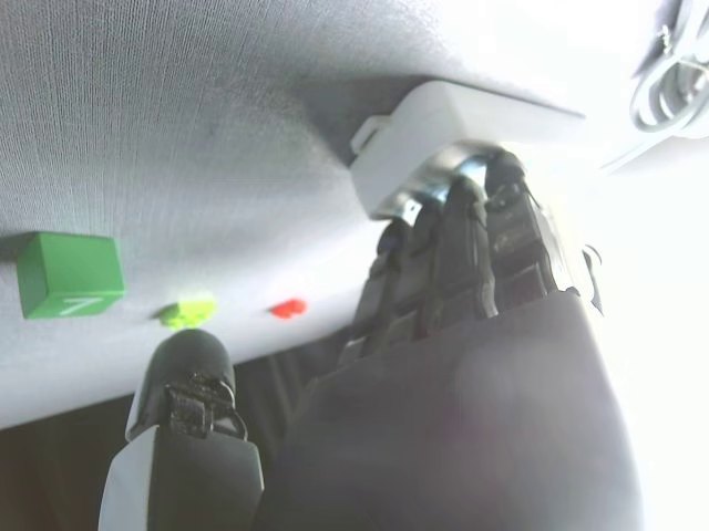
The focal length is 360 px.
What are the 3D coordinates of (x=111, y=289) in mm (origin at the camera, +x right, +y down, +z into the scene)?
(-117, 6, 158)

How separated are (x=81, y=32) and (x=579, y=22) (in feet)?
0.644

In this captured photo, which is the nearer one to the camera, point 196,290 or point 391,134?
point 391,134

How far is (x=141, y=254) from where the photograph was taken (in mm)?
196

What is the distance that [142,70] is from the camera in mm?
103

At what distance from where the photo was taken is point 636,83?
0.827ft

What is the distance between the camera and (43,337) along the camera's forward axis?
239 millimetres

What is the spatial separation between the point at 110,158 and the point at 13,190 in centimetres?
3.3

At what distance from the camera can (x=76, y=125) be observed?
11.0 cm

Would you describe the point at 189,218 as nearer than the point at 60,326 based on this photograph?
Yes

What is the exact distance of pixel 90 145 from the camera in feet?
0.389

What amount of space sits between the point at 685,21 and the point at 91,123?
27.4 cm

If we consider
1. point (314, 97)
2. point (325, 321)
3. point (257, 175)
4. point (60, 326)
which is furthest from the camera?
point (325, 321)

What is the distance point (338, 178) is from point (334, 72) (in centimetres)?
7.7

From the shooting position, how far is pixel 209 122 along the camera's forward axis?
0.132m

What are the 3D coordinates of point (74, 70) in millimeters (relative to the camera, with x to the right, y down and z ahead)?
(-81, -56, 95)

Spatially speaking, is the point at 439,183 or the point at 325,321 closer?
the point at 439,183

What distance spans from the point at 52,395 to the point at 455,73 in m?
0.493

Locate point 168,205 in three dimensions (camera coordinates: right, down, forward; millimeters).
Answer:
(-95, -33, 166)

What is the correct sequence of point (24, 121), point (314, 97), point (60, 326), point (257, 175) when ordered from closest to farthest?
point (24, 121) < point (314, 97) < point (257, 175) < point (60, 326)

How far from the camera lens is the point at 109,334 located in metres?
0.285

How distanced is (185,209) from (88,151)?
56mm

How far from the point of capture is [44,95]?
9.7 cm
